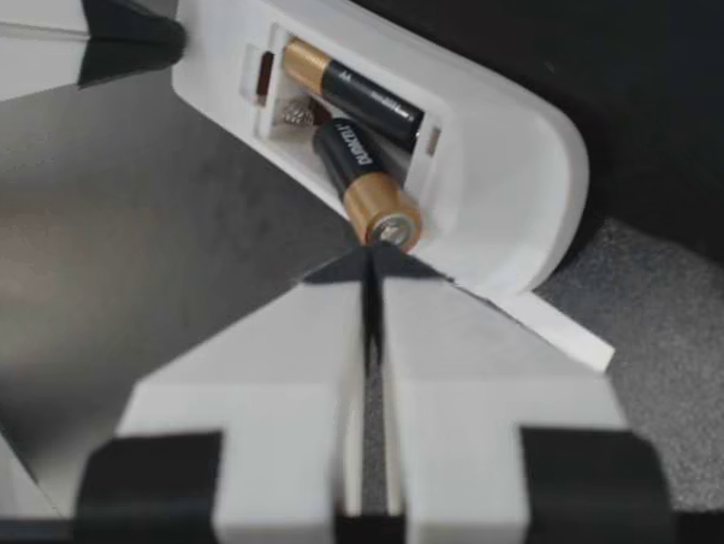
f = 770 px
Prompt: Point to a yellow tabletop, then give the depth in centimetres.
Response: I can't answer that: there isn't a yellow tabletop in the photo.

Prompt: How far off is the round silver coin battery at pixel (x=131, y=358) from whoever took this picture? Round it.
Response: I don't see the round silver coin battery anywhere in the frame.

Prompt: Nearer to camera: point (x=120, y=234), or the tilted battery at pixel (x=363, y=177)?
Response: The tilted battery at pixel (x=363, y=177).

